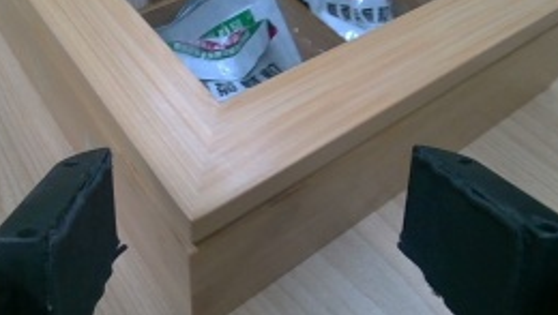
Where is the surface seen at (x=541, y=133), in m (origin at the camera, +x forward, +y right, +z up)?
(0.248, 0.129, 0.012)

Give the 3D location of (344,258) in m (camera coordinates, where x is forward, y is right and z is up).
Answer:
(0.193, 0.025, -0.040)

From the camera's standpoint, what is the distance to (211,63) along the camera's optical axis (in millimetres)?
153

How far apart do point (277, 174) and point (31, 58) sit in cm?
13.8

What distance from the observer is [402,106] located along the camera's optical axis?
0.131m

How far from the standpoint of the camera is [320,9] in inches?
6.84

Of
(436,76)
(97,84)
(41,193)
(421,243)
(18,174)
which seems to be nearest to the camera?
(41,193)

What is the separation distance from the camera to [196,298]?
13.4cm

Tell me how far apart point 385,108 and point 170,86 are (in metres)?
0.056

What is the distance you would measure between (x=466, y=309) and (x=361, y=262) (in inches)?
4.38

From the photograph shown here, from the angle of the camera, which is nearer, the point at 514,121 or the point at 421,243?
the point at 421,243

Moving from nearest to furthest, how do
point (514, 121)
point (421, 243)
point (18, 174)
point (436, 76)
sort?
point (421, 243) < point (436, 76) < point (18, 174) < point (514, 121)

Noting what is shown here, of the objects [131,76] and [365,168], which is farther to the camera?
[365,168]

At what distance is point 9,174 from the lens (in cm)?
19.1

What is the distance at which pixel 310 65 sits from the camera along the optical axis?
129 millimetres

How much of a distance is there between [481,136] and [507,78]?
0.057 meters

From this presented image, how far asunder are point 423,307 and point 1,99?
0.210 meters

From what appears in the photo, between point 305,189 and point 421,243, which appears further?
point 305,189

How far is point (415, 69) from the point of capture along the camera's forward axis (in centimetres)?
13.5

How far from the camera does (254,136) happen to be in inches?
4.41

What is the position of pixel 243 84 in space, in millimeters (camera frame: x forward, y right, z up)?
(153, -12, 24)

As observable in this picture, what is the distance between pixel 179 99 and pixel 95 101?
24mm

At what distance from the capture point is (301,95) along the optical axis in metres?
0.122
